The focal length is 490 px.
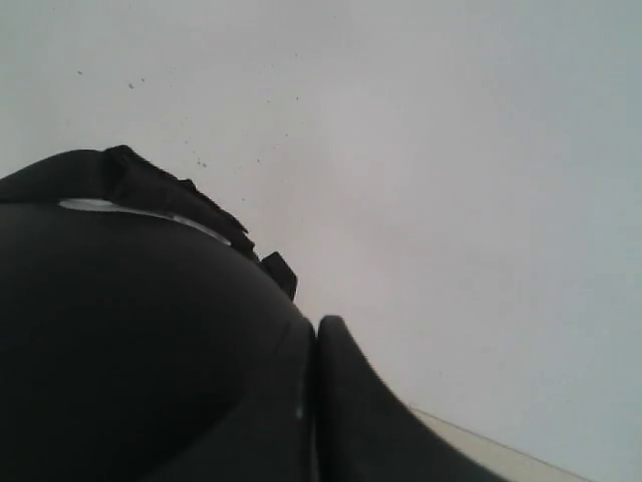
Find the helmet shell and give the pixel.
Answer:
(130, 331)

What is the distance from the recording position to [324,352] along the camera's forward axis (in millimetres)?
97

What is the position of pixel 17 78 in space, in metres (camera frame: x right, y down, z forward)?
(-0.470, -0.219, 0.776)

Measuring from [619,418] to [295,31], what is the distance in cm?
56.9

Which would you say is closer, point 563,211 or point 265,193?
point 563,211

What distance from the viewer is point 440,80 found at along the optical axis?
1.574ft

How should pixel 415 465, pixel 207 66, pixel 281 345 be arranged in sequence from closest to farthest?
pixel 415 465, pixel 281 345, pixel 207 66

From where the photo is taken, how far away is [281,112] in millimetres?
583

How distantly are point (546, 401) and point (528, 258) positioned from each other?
0.686 feet

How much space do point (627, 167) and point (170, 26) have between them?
1.686 ft

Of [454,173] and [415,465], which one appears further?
[454,173]

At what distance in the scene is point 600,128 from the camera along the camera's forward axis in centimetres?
43.3

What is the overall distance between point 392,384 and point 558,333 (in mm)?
260

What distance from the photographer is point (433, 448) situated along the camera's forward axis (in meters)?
0.07

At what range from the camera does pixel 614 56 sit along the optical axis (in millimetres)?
406

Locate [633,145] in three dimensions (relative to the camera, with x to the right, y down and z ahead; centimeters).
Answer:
(26.8, -6.4, 42.7)

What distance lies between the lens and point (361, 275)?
2.131 feet

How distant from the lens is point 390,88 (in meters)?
0.51
